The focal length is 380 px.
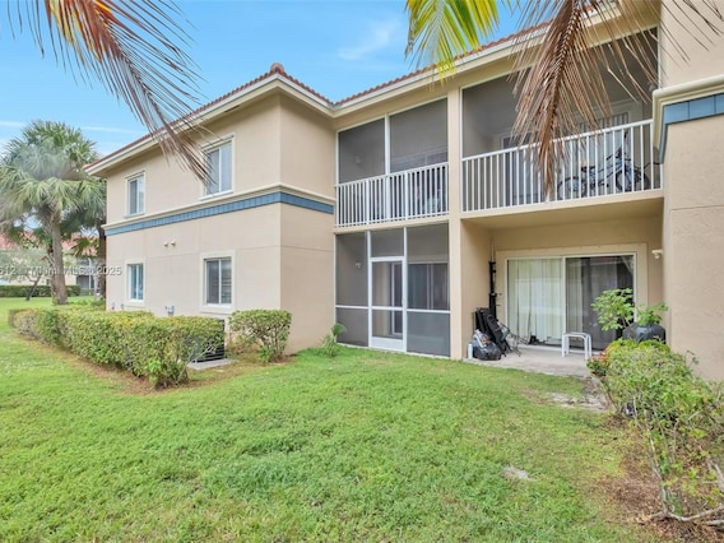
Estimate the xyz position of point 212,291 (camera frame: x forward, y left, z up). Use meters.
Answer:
(11.40, 4.48, -0.59)

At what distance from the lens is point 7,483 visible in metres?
3.51

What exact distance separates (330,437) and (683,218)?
16.9ft

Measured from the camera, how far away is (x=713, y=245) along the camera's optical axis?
4.54 meters

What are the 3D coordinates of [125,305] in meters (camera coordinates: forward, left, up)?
(14.69, 9.10, -1.30)

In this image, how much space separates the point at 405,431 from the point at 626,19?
4.24 metres

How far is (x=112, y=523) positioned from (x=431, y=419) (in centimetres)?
338

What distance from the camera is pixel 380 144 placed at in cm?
1078

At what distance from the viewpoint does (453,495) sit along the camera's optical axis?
3198mm

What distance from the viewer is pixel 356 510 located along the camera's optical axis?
118 inches

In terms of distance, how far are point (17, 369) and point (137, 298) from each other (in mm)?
6555

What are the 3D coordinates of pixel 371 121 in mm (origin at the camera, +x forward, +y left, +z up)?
(10561, -275, 4175)

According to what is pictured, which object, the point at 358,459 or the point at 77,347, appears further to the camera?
the point at 77,347

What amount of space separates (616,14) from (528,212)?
5740 mm

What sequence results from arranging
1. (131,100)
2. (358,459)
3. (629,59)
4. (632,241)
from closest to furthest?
(131,100)
(358,459)
(629,59)
(632,241)

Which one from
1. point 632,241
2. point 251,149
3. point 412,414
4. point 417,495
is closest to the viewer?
point 417,495

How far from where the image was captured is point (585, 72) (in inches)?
107

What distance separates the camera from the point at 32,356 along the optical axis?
31.3 feet

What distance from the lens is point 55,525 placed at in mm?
2939

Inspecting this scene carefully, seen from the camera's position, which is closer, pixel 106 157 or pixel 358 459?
pixel 358 459

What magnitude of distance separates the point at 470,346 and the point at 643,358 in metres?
5.16

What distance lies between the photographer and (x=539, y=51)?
2.68 m

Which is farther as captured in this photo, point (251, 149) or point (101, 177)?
point (101, 177)
